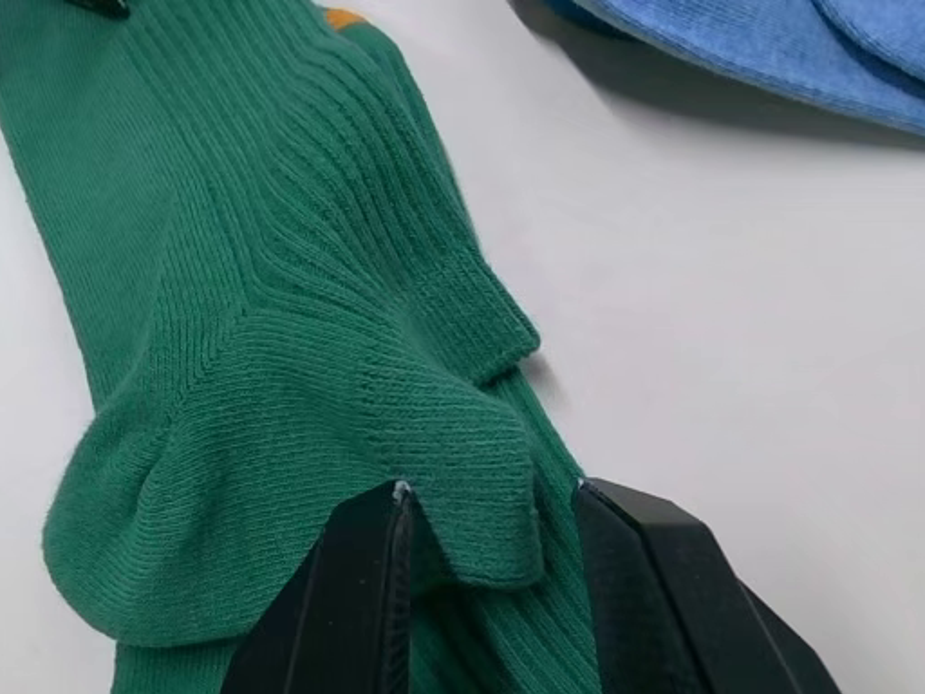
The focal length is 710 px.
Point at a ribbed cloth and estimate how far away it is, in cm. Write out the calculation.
Pixel: (304, 338)
Edge pixels: (73, 458), (539, 406)
Apparent size = sqrt((539 - 73)**2 + (458 - 406)**2) = 469 px
Real size ~ 7.7 cm
Distance from the camera = focal length * real size / apparent size = 710 * 7.7 / 469 = 11.7 cm
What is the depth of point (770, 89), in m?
0.15
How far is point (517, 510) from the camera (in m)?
0.10
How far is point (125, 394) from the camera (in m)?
0.12
